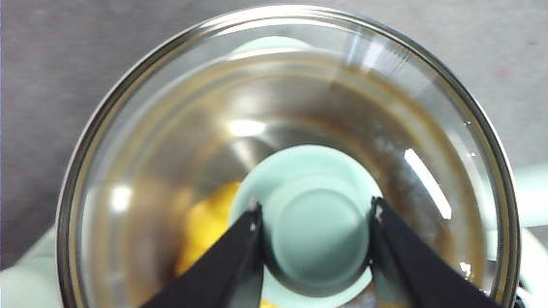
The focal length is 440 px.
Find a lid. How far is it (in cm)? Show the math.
Location: (214, 104)
Edges: (67, 172), (509, 172)
Apparent size = 509 - 67 = 442 px
Actual size ~ 15.2 cm
Depth = focal length * actual size / apparent size = 440 * 15.2 / 442 = 15.1 cm
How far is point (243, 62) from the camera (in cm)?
16.3
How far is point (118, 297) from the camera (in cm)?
14.9
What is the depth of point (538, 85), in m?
0.354
